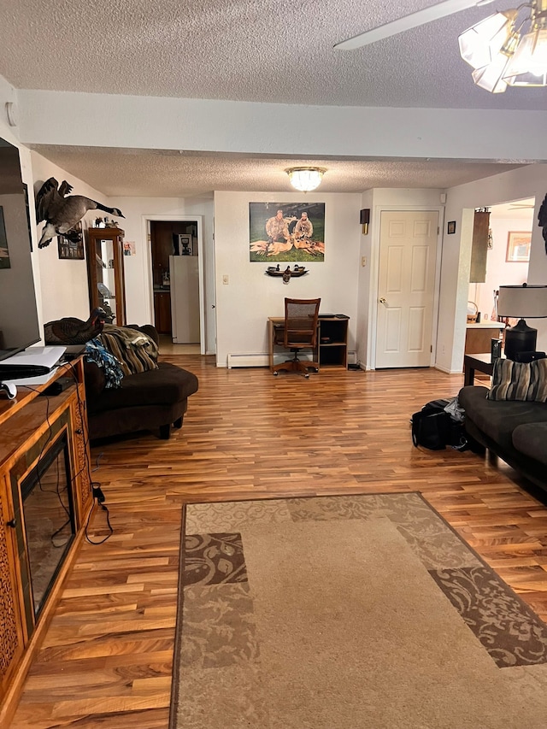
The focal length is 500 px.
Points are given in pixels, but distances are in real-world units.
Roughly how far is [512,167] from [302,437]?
11.0ft

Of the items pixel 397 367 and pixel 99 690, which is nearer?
pixel 99 690

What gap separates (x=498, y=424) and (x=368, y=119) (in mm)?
2152

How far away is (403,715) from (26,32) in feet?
9.92

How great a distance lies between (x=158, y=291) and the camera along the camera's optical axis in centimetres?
943

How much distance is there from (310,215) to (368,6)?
472cm

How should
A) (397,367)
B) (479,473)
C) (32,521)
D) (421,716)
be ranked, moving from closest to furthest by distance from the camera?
(421,716), (32,521), (479,473), (397,367)

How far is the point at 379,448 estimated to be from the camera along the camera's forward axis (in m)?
3.73

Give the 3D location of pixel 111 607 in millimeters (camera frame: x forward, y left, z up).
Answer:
(2012, 651, -975)

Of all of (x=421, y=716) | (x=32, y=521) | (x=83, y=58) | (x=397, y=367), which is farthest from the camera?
(x=397, y=367)

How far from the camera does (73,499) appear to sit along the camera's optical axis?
2373 mm

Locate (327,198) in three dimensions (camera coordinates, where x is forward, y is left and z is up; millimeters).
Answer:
(6652, -721, 2203)

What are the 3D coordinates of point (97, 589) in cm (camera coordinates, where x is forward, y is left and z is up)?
(212, 75, -95)

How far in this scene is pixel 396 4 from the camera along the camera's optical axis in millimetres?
1972

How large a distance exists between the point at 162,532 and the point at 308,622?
962 mm

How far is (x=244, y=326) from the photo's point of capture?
6.83m

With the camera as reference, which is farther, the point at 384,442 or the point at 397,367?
the point at 397,367

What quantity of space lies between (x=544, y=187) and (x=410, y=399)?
2272 mm

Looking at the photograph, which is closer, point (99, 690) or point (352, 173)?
point (99, 690)

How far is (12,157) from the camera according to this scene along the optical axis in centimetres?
220

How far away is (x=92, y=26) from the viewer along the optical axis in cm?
217

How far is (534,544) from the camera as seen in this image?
2459mm

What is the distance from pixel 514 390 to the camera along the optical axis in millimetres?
3377
